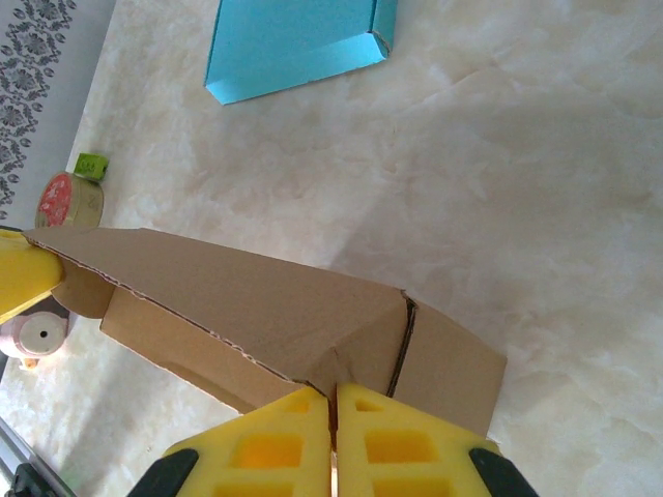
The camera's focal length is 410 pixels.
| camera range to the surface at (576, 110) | 24.2 cm |
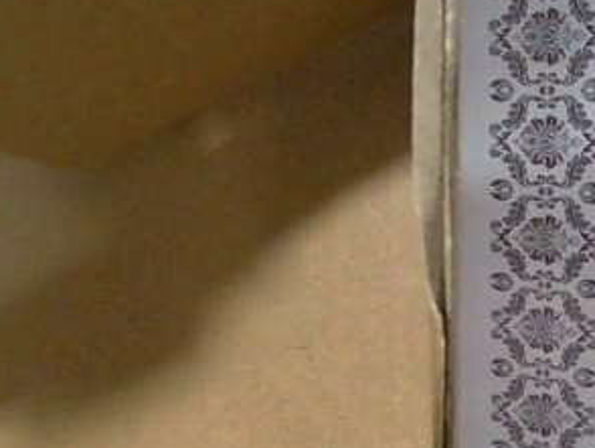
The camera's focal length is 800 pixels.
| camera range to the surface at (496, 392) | 51.3 cm |
